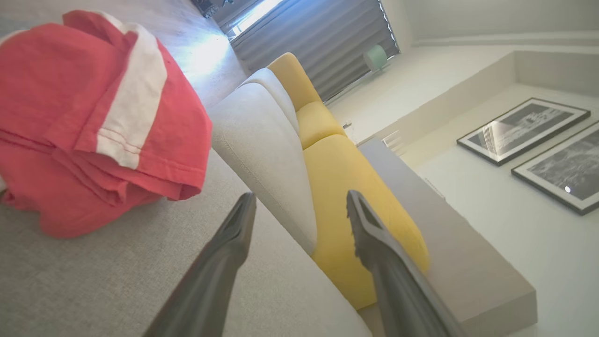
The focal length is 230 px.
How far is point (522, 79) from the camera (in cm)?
181.2
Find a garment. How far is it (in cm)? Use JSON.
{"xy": [106, 125], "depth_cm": 14.6}
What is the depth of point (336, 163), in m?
1.330
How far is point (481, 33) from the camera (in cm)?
223.9
